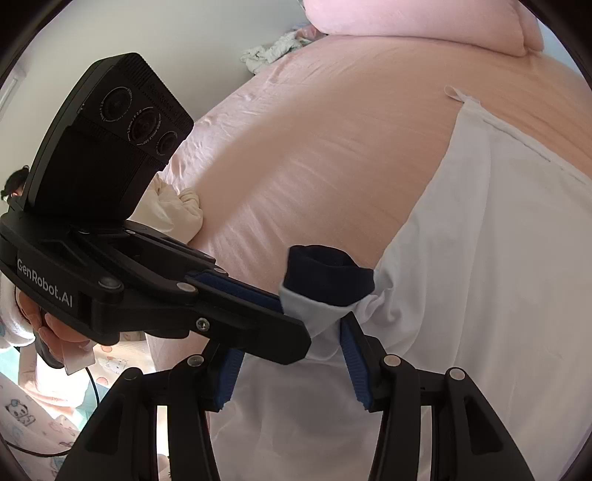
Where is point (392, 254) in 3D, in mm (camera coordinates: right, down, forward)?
(71, -2, 156)

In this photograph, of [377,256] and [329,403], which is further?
[377,256]

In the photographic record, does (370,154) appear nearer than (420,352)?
No

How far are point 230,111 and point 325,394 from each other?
58.6 cm

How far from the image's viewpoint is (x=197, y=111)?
1.459 m

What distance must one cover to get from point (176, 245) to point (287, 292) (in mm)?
72

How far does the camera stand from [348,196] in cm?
20.4

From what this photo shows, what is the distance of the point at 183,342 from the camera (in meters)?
0.213

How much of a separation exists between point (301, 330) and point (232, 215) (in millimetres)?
210

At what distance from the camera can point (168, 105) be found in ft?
0.273

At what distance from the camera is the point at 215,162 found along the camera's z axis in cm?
35.5

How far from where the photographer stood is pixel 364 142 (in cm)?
22.9

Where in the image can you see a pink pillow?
(406, 18)

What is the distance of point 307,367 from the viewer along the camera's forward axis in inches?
5.81

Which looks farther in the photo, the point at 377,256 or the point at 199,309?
the point at 377,256

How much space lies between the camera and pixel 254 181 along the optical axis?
27.7 cm

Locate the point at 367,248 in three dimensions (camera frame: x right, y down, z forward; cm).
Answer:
(5.6, -0.7, 17.3)

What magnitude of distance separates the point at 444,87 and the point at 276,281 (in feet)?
1.197
